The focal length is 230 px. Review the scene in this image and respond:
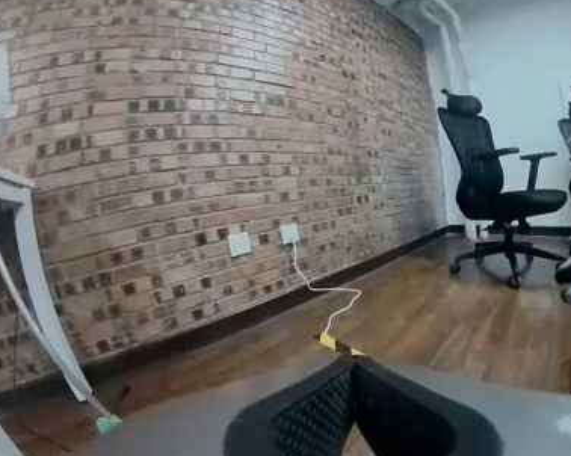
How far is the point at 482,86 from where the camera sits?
56.77 inches

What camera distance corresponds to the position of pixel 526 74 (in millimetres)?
1068

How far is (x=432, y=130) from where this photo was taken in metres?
1.95

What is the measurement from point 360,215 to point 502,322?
100.2 cm

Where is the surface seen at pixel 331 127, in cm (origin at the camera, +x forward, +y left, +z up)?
(127.4, -24.9, 59.8)

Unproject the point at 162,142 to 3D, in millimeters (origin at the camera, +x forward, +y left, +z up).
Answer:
(862, 488, 328)

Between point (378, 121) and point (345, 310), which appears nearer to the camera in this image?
point (345, 310)

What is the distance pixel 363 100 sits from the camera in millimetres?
1412

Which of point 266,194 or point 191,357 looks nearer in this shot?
point 191,357

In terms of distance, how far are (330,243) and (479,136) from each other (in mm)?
1214

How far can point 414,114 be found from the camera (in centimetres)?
175.3

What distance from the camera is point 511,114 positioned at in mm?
1279

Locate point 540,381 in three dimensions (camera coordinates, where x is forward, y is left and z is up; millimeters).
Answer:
(259, -604, -391)

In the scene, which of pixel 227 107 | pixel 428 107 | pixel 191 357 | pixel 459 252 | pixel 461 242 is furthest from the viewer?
pixel 428 107

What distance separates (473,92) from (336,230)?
1871 millimetres

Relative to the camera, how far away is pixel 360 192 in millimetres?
1390

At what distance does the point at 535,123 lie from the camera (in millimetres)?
1112

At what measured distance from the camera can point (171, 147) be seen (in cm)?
88.0

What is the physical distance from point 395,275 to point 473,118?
1.20 meters

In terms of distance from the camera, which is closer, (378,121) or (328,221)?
(328,221)

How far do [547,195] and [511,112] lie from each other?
4.572ft

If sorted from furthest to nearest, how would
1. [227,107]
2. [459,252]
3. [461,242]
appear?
[461,242] → [459,252] → [227,107]

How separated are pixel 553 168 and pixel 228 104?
2.48 meters
